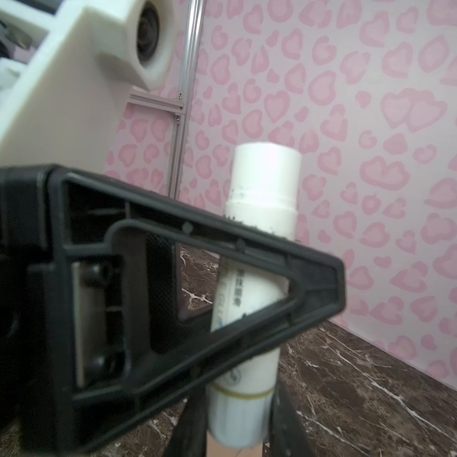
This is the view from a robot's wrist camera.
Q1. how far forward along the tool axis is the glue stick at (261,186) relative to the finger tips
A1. About 1.7 cm.

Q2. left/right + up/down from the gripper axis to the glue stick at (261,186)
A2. Right 1.0 cm, up 6.2 cm.

